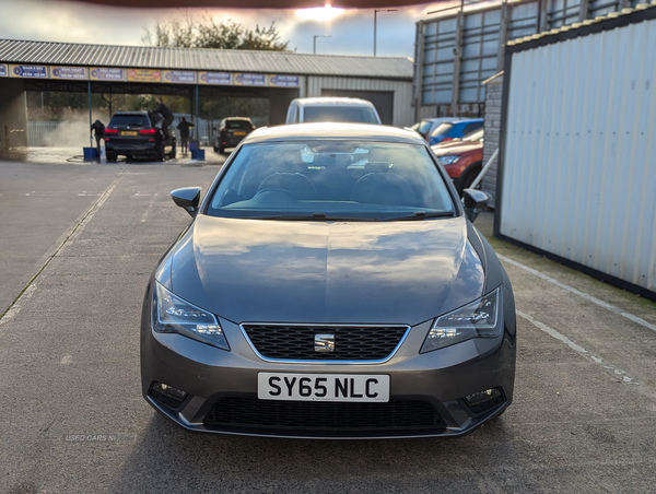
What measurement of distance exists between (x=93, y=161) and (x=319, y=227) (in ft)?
75.6

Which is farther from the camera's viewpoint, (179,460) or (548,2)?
(548,2)

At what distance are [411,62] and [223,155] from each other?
598 inches

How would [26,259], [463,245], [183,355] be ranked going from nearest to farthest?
[183,355] → [463,245] → [26,259]

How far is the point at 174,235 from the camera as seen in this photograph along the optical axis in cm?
956

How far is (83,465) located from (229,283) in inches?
41.5

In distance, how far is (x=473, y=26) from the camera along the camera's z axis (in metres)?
27.6

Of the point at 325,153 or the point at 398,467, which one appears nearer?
the point at 398,467

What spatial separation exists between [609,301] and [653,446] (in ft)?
10.2

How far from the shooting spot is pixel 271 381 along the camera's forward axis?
114 inches

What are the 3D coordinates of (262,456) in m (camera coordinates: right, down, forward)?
(-0.30, 0.97, 3.29)

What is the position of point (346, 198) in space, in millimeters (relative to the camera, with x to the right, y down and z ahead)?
(111, -299, 4352)

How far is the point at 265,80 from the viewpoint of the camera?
3506 centimetres

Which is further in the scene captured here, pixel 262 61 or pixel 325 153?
pixel 262 61

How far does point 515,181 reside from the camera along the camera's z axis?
9359 mm

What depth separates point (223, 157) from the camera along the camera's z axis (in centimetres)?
2969

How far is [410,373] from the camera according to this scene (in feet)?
9.47

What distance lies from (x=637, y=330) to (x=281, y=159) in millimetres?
3076

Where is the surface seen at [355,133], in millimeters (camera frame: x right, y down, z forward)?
(193, -785, 4914)

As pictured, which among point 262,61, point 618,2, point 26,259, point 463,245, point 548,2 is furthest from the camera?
point 262,61

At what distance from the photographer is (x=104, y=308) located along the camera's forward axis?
5.89m

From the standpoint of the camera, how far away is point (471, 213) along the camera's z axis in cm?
471

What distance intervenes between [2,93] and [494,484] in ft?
129
